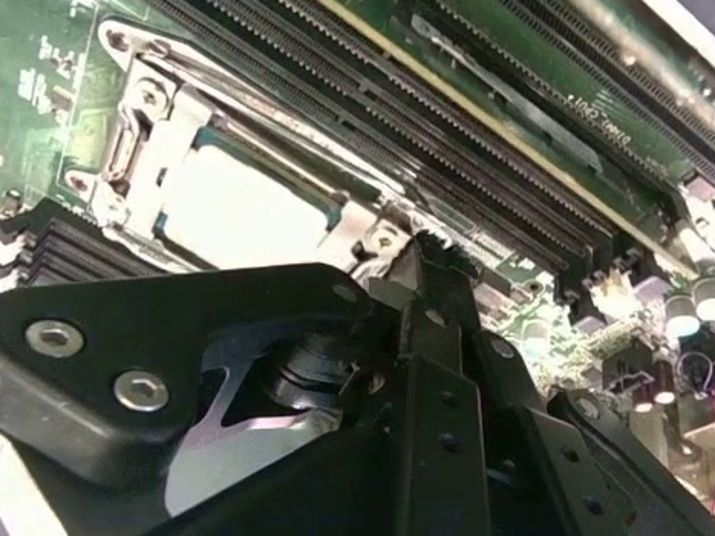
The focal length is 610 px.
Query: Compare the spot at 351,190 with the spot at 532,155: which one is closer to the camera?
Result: The spot at 532,155
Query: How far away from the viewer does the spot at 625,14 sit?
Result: 5.3 centimetres
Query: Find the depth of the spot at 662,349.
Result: 17.8 centimetres
